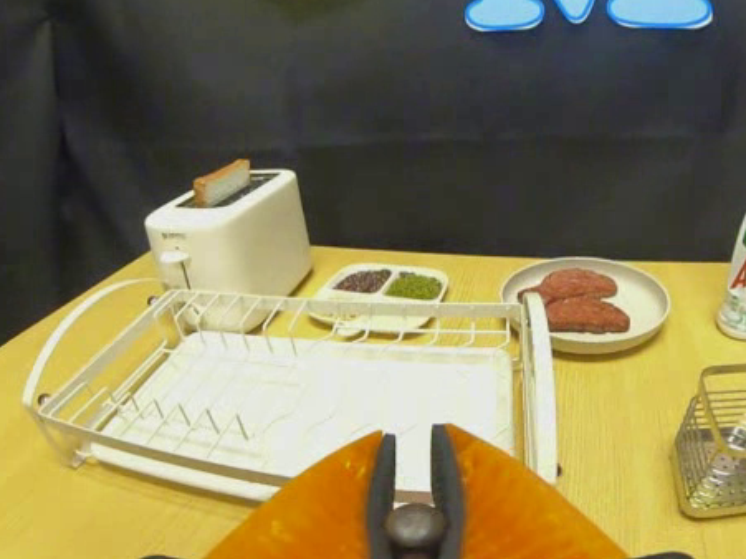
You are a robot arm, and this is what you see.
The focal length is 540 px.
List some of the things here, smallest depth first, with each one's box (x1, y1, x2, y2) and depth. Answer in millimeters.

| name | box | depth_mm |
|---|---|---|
| white dish rack | [23, 289, 557, 501] | 472 |
| brown meat piece | [546, 296, 630, 332] | 586 |
| white toaster | [144, 170, 313, 329] | 614 |
| white plate | [501, 256, 670, 356] | 624 |
| brown meat piece | [533, 268, 619, 306] | 659 |

